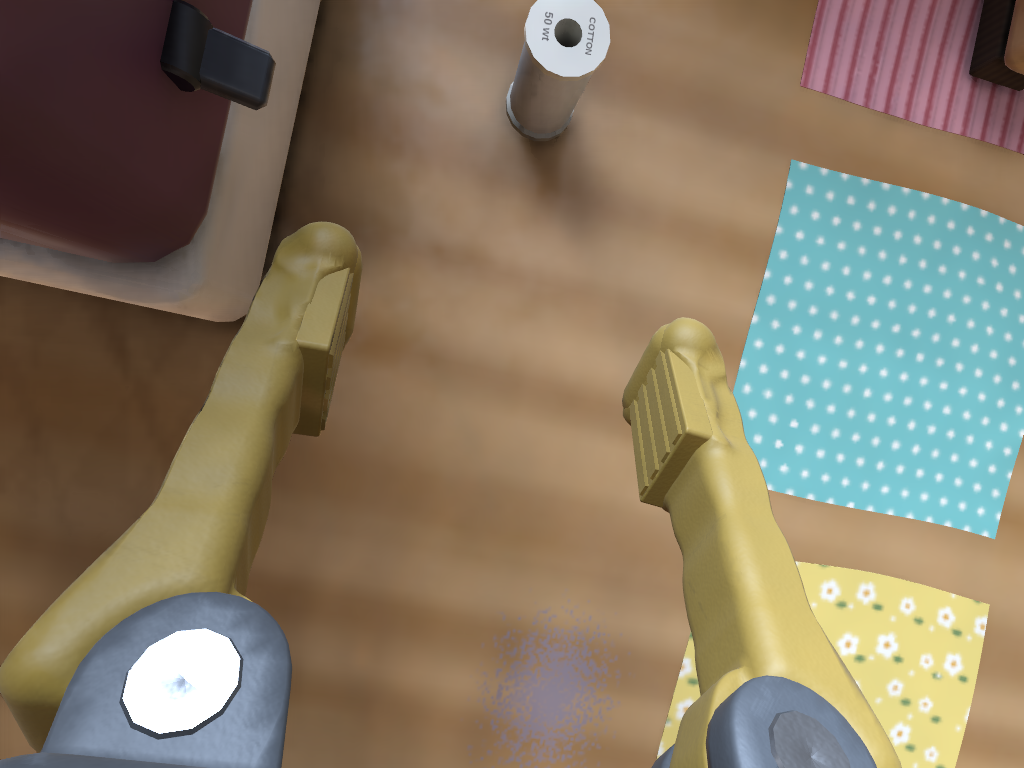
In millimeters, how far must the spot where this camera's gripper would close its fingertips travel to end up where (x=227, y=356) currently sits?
64

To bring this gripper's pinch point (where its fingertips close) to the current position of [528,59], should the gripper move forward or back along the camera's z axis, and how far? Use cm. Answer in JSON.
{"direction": "forward", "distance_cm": 6.0}

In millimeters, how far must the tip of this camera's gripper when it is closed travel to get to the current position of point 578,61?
111

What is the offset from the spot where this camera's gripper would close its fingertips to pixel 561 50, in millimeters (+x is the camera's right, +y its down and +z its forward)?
(18, -98, 53)

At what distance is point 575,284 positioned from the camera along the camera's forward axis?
24.6 centimetres

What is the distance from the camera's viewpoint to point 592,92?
0.245 metres

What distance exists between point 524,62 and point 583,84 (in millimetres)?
22

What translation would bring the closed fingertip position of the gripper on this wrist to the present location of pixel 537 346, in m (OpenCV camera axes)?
(0.013, -0.003, 0.109)

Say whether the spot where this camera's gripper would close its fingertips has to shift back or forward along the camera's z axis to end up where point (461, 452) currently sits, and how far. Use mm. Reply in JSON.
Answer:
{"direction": "forward", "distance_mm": 106}

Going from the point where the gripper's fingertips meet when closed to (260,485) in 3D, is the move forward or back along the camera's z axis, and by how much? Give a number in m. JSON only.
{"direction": "back", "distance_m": 0.061}

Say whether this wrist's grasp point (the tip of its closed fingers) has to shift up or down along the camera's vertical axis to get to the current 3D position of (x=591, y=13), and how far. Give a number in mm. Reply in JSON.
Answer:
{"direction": "up", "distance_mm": 110}

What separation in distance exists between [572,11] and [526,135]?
0.056 m

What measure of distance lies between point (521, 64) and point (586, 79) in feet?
0.081

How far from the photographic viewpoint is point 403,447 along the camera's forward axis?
238mm

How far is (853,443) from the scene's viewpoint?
0.869 feet

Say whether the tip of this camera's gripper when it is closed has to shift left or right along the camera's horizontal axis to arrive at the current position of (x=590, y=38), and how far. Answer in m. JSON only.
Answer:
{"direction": "right", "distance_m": 0.028}

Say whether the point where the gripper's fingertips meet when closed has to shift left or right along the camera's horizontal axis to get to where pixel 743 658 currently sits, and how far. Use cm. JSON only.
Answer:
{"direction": "right", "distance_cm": 3.3}

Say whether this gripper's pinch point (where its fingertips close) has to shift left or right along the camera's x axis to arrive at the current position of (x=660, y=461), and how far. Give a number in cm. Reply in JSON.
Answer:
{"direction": "right", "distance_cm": 3.2}

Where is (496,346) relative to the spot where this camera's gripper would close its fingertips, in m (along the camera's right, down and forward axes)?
(-0.005, -0.003, 0.107)

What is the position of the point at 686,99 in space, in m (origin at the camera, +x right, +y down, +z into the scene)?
(0.077, -0.125, 0.250)
